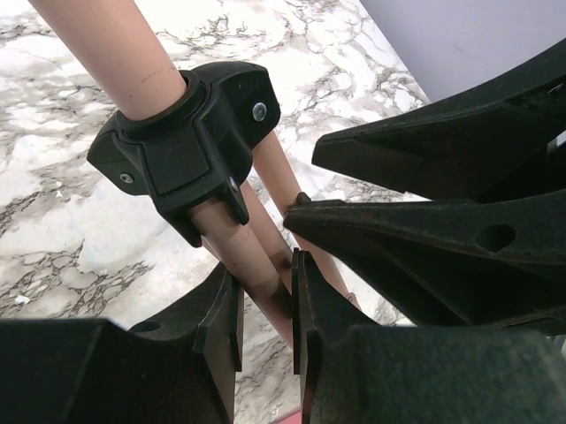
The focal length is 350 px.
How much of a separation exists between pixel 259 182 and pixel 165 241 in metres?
0.12

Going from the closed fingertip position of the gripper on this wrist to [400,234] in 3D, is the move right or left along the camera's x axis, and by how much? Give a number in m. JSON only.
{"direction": "right", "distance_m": 0.044}

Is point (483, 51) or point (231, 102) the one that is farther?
point (483, 51)

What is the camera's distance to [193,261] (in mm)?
315

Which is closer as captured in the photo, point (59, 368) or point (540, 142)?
point (59, 368)

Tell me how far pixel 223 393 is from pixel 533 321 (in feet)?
0.31

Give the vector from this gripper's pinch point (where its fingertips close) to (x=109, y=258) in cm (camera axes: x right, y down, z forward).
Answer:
(-13.9, 1.6, 13.4)

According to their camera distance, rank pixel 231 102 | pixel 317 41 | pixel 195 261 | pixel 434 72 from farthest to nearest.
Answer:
1. pixel 434 72
2. pixel 317 41
3. pixel 195 261
4. pixel 231 102

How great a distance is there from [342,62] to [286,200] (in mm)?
467

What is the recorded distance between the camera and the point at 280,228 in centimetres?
37.1

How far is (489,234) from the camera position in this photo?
94 mm

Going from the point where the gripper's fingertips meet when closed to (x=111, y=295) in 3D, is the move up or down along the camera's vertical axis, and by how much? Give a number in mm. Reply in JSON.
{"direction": "down", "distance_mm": 44}

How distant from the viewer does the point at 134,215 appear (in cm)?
30.6

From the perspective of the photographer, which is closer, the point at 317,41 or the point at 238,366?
the point at 238,366

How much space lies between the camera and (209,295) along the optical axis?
0.309 ft

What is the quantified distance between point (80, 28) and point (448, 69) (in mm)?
667

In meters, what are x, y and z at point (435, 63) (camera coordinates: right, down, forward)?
(0.270, -0.276, 0.619)

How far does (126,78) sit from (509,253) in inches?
4.11

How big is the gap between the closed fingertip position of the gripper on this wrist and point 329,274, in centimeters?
4.5

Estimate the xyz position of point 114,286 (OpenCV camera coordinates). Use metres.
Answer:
(-0.138, 0.057, 0.277)

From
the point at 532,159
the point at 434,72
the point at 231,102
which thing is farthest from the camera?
the point at 434,72

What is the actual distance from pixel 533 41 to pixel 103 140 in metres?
0.64

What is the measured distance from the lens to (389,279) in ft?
0.47

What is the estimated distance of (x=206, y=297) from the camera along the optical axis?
0.09m

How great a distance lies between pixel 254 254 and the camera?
10.7 cm

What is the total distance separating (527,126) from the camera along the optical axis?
117 millimetres

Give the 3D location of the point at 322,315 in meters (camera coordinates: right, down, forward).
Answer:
(0.008, 0.023, 0.080)
